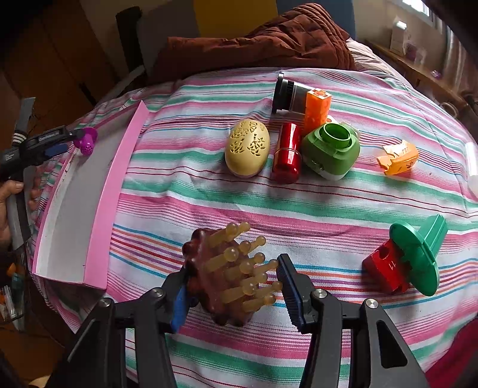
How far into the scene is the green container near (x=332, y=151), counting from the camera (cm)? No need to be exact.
Approximately 14 centimetres.
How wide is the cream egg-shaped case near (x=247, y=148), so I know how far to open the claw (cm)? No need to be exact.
4 centimetres or so.
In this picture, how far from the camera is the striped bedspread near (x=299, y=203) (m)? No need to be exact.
I'd say 0.16 metres.
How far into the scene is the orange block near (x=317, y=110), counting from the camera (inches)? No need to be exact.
The orange block near (x=317, y=110) sits about 6 inches away.
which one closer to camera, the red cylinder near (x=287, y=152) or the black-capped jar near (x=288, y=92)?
I'd say the red cylinder.
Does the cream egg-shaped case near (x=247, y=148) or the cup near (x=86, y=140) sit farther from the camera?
The cup, it's more distant.
